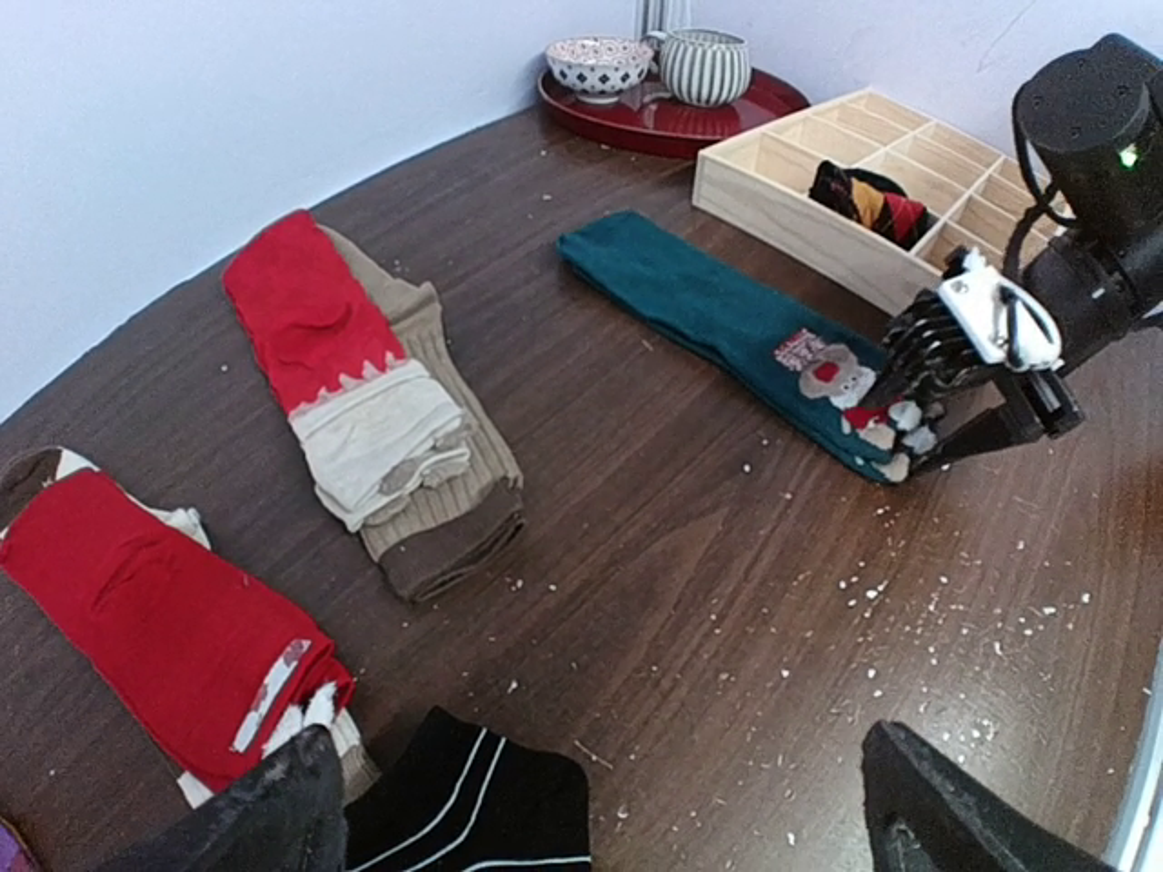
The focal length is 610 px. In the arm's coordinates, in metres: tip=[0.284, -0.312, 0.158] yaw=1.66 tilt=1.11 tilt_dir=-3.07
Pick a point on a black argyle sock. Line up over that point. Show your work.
Black argyle sock: at (469, 800)
Where the gripper would land: (596, 825)
Offset right in the image ≈ -0.046 m
Offset up in the image ≈ 0.006 m
Image right, in the arm's axes = (cos(yaw), sin(yaw)) = (cos(1.66), sin(1.66)) = (-0.089, 0.996)
Image up, in the arm's axes = (-sin(yaw), cos(yaw)) = (-0.996, -0.089)
Move = offset right × image right + offset up × image up = -0.046 × (-0.089, 0.996) + 0.006 × (-0.996, -0.089) = (-0.002, -0.046) m
New position = tip + move = (0.284, -0.312) + (-0.002, -0.046) = (0.282, -0.358) m
Length of the move = √((-0.002)² + (-0.046)²) = 0.046 m
Lined up already (within 0.02 m)? 0.046 ≥ 0.02, so no
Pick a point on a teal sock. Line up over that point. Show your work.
Teal sock: at (805, 364)
Where the gripper would land: (596, 825)
Offset right in the image ≈ 0.120 m
Offset up in the image ≈ 0.237 m
Image right, in the arm's axes = (cos(yaw), sin(yaw)) = (cos(1.66), sin(1.66)) = (-0.089, 0.996)
Image up, in the arm's axes = (-sin(yaw), cos(yaw)) = (-0.996, -0.089)
Move = offset right × image right + offset up × image up = 0.120 × (-0.089, 0.996) + 0.237 × (-0.996, -0.089) = (-0.247, 0.098) m
New position = tip + move = (0.284, -0.312) + (-0.247, 0.098) = (0.037, -0.214) m
Length of the move = √((-0.247)² + 0.098²) = 0.266 m
Lined up already (within 0.02 m)? 0.266 ≥ 0.02, so no
